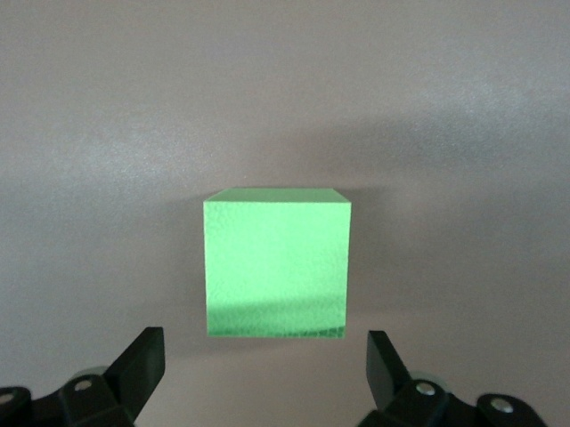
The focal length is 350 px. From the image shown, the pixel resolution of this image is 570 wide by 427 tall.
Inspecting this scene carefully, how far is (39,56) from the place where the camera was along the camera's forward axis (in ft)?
0.608

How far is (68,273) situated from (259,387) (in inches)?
5.37

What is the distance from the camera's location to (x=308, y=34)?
184 millimetres

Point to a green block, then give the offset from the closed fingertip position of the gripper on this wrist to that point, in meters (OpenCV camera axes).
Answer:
(274, 264), offset (0.005, -0.043, -0.021)

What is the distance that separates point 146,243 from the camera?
0.664 feet

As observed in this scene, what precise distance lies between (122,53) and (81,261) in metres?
0.121

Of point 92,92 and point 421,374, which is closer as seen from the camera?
point 92,92

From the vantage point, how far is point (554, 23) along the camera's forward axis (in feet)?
0.600

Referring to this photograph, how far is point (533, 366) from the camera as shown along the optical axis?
0.216 metres

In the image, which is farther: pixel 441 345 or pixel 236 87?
pixel 441 345

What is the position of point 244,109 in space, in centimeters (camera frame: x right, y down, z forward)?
(-2.4, -5.9, 19.0)

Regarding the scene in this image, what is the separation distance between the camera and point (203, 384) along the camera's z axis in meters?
0.217

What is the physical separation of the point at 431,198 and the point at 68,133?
0.687ft

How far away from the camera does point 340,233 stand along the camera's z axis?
14.2cm

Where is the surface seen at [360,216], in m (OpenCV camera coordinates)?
(0.042, 0.000, 0.200)

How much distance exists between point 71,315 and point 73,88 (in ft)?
0.439

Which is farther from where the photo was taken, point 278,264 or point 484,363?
point 484,363

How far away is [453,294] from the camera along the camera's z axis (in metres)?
0.208
